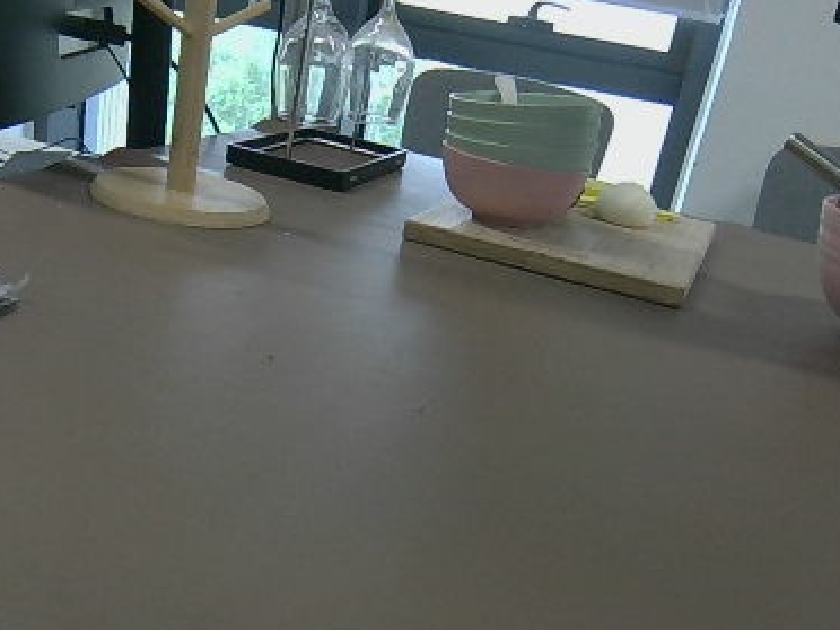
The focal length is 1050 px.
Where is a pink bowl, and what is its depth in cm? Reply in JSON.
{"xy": [515, 195], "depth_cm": 88.4}
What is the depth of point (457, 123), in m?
0.885
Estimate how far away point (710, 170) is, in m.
2.063
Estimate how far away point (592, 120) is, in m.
0.882
